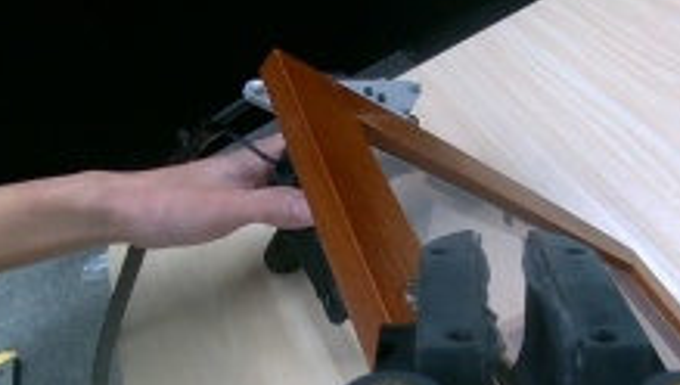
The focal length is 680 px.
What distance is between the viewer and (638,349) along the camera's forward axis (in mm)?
72

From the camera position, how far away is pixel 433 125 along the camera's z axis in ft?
1.71

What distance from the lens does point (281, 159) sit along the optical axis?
37.2cm

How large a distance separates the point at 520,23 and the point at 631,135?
18.1 cm

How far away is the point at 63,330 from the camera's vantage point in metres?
1.68

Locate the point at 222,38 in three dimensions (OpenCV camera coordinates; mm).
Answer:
(-128, -171, 802)

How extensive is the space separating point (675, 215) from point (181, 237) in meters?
0.28

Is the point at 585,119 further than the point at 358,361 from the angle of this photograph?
Yes

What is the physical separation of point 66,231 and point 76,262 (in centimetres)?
154.1

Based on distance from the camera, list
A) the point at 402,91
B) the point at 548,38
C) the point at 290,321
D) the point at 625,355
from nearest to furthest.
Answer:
the point at 625,355
the point at 402,91
the point at 290,321
the point at 548,38

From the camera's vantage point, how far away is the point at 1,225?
0.41 m

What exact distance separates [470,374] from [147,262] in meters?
0.49

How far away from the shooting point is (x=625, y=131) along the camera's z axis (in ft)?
1.43

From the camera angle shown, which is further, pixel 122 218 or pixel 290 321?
pixel 290 321

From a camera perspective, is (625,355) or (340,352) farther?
(340,352)

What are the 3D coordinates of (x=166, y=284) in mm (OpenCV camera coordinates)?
(-124, 68, 514)

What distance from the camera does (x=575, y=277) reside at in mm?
90

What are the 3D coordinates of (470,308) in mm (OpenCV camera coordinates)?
(17, 15, 86)

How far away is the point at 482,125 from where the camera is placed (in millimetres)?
498

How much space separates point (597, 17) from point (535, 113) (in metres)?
0.12

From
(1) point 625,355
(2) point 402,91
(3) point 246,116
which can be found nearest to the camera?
(1) point 625,355

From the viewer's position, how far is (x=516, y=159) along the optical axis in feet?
1.51
